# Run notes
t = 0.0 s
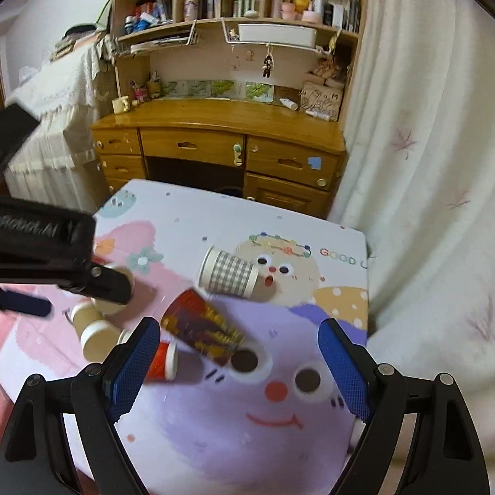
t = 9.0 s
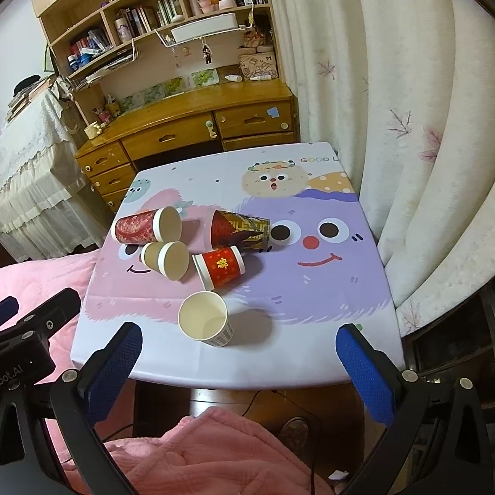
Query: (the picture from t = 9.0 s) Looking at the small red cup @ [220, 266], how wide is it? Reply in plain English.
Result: It's about 9.0 cm across.
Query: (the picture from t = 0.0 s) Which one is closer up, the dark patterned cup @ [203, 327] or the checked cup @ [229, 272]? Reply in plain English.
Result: I'd say the dark patterned cup.
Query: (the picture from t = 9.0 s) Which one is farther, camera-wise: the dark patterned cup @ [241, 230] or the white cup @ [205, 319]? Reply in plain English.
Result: The dark patterned cup is the more distant one.
